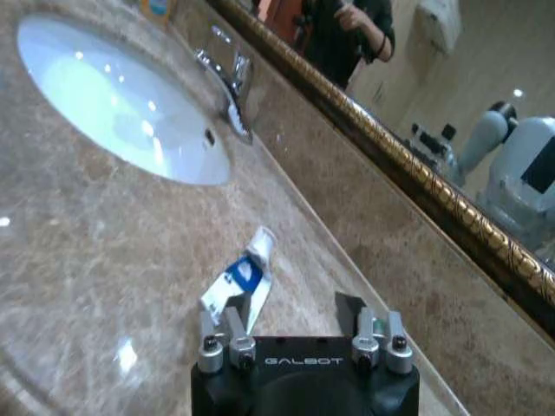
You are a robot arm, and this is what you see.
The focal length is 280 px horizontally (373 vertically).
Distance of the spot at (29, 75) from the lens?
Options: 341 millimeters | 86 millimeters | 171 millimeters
341 millimeters
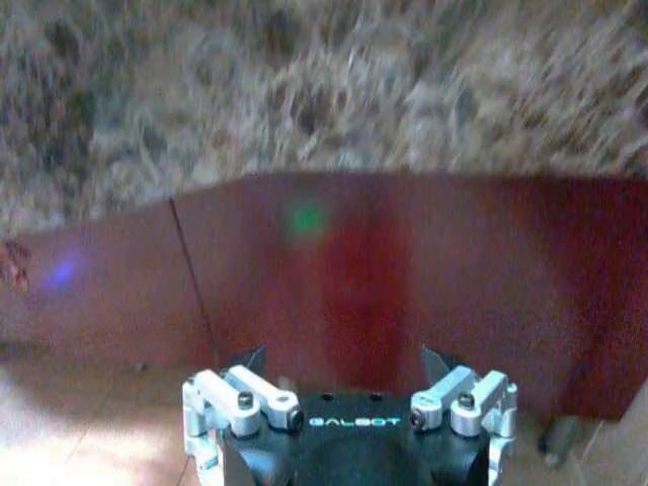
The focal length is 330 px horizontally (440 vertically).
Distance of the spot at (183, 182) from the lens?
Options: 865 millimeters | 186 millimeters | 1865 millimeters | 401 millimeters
401 millimeters
